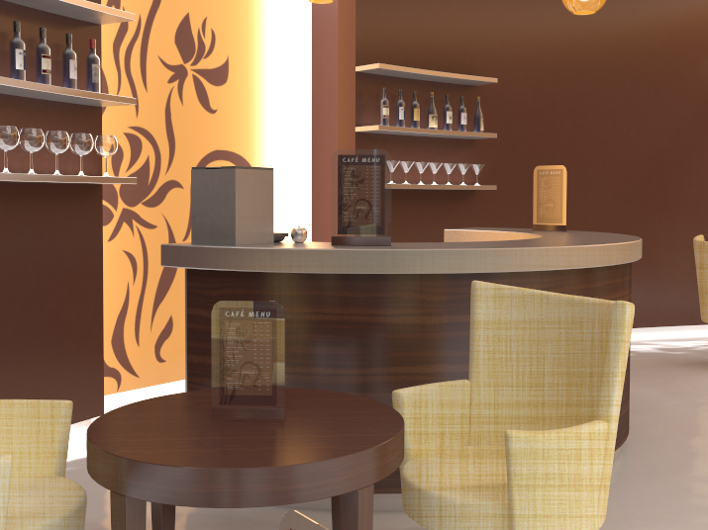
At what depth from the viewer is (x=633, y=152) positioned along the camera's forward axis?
8.01 meters

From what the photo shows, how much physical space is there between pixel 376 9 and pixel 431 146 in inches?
45.9

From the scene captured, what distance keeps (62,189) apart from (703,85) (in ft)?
20.2

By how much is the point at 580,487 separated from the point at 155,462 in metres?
1.15

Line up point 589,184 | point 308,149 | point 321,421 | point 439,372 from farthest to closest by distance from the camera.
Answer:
point 589,184 → point 308,149 → point 439,372 → point 321,421

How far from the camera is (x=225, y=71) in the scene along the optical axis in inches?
255

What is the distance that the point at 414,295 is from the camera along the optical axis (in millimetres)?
3593

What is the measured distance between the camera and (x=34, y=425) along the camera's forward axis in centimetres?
274

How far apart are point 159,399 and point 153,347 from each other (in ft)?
11.4

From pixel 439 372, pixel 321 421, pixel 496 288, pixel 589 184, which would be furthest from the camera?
pixel 589 184

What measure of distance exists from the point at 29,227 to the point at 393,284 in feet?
6.45

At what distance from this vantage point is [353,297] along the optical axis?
11.8 ft

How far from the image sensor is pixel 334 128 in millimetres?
7616

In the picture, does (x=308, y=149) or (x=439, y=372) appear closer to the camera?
(x=439, y=372)

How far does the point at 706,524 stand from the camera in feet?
11.6

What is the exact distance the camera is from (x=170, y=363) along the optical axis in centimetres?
624

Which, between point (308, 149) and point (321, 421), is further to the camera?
point (308, 149)

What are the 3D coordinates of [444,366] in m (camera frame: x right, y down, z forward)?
(0.37, 0.42, 3.63)

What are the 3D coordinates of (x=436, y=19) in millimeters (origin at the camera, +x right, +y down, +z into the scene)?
(657, -1969, 6942)

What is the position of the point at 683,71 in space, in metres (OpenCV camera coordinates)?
(3.09, -1.82, 8.11)

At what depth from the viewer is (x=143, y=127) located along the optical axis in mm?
5944

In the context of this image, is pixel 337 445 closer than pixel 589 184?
Yes

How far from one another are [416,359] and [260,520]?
0.90 metres
